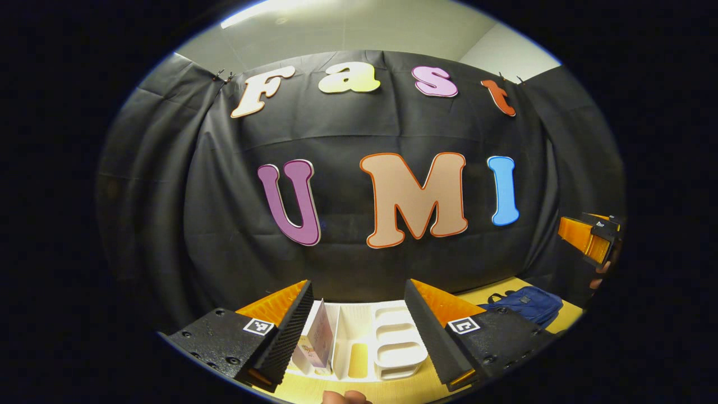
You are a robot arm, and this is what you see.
How far from the camera would you say the book @ [320, 336] is? (Unit: cm) Round it.
Answer:
26 centimetres
which is nearer, the point at [444, 295] or the point at [214, 159]
Answer:
The point at [444, 295]
What's the depth to the point at [293, 211]? (Unit: cm) Round it.
Answer:
54 centimetres
From the camera, how far is the point at [261, 177]? (Unit: cm) Round it.
Answer:
54 centimetres
I want to know how far the point at [290, 147] is from the camera. (Unit: cm) Round it.
Answer:
54 centimetres
How much distance separates the camera from the point at [247, 219]? (Unit: cm) Round it.
Answer:
56 centimetres
Tell me the distance between the book @ [320, 336] and the point at [290, 147]. (Unit: cm) Round it.
Answer:
60 centimetres
depth from camera for the point at [356, 330]
(Unit: cm) Round it.
Answer:
38 centimetres
